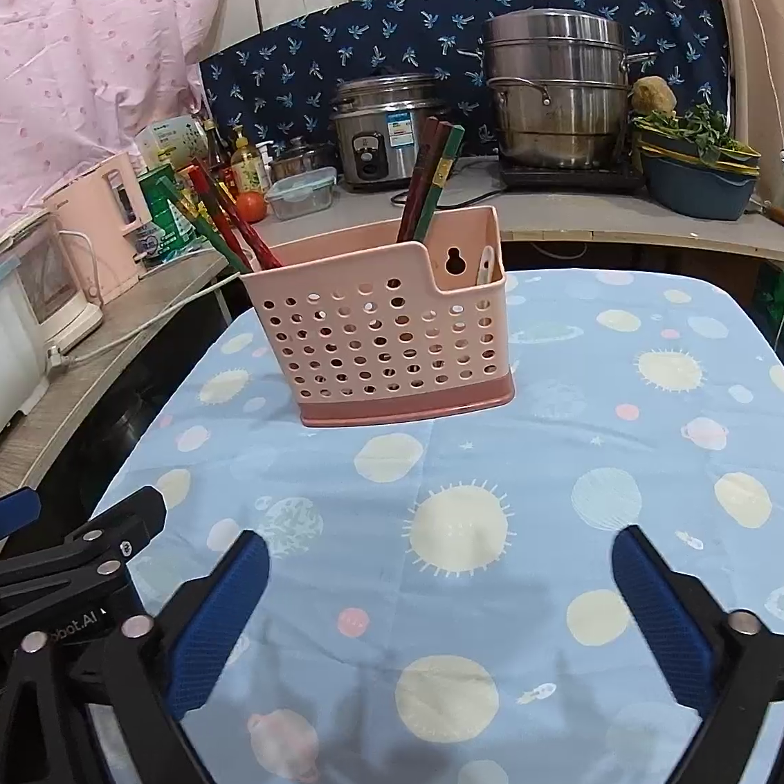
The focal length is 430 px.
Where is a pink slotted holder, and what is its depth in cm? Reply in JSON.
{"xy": [375, 333], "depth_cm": 29.7}
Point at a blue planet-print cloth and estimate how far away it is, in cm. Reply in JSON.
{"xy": [440, 673], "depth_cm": 20.0}
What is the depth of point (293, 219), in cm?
76.6
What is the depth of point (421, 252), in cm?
25.7
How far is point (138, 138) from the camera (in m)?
0.725
